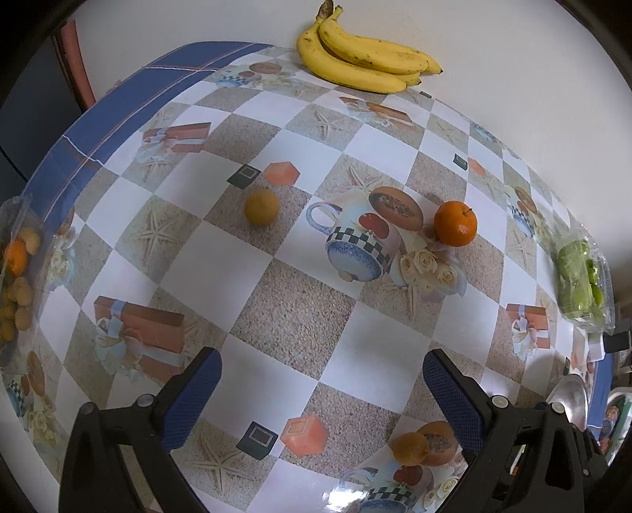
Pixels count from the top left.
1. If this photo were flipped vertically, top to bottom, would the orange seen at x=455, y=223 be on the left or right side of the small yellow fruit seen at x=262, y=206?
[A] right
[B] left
A
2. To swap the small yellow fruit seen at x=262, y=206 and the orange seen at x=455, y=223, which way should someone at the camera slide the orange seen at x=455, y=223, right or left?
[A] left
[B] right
A
